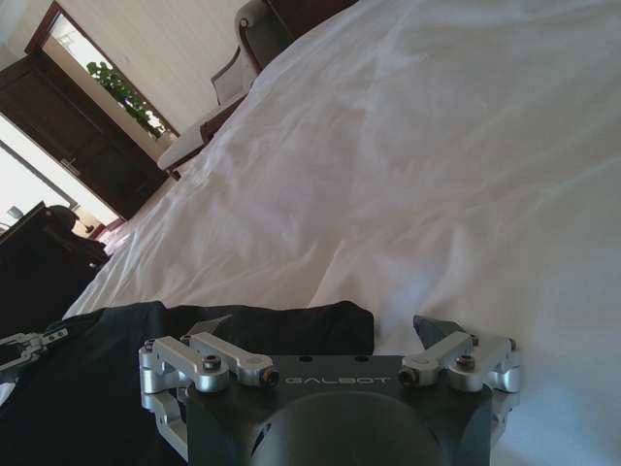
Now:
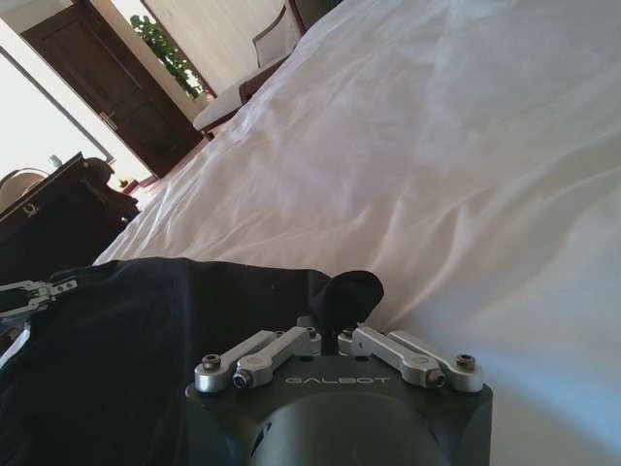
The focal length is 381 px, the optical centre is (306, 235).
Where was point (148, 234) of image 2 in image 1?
[119, 281]
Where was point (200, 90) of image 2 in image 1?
[162, 130]
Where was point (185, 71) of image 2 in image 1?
[146, 112]
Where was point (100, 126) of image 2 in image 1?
[61, 173]
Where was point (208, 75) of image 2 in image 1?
[169, 115]
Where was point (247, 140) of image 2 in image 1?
[208, 184]
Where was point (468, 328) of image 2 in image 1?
[387, 344]
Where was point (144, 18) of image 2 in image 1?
[101, 65]
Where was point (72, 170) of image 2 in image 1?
[34, 220]
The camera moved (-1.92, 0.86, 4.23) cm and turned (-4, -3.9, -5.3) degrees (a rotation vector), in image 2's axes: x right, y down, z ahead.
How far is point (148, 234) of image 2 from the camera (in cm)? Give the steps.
Match in image 1: (119, 281)
Lens distortion: small
Corrected for the turn = (119, 281) rotated by (4, 3.9, 5.3) degrees = (149, 238)
Parallax in y = 238 - 234 = 4 px, too small to triangulate
Estimated depth: about 61.7 cm
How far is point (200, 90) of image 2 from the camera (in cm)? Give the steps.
Match in image 1: (162, 130)
Lens distortion: small
Corrected for the turn = (162, 130) rotated by (4, 3.9, 5.3) degrees = (199, 92)
Parallax in y = 92 - 90 = 2 px, too small to triangulate
Estimated depth: about 501.0 cm
